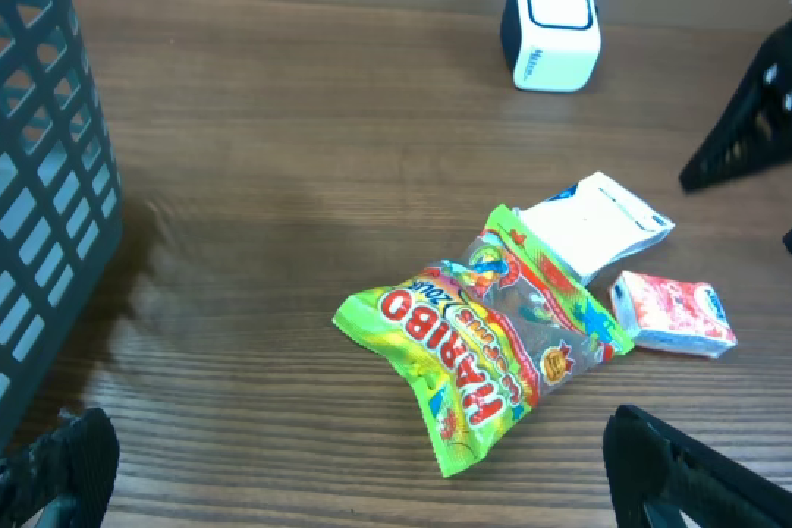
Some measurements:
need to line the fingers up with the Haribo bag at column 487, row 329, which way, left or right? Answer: right
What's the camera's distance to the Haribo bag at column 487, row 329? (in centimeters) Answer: 30
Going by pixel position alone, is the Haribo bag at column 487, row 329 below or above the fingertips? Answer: above
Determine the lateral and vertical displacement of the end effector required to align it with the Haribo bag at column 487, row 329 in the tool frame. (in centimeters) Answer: 8 to the right and 9 down
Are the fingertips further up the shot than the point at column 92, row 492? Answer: yes
